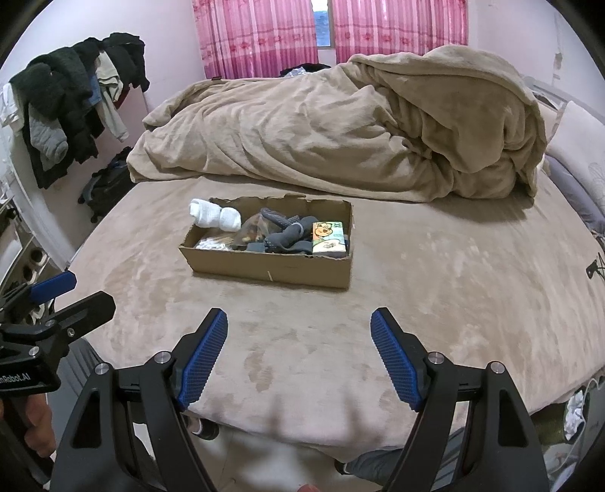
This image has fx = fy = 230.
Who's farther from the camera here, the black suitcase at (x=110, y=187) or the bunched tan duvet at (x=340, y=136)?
black suitcase
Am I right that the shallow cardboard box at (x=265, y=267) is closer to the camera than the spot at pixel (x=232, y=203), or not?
Yep.
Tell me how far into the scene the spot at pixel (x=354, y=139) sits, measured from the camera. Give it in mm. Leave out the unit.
405
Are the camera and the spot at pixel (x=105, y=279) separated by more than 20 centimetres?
Yep.
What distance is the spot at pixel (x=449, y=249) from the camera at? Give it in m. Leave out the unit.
0.363
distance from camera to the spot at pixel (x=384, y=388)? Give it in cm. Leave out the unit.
23.1
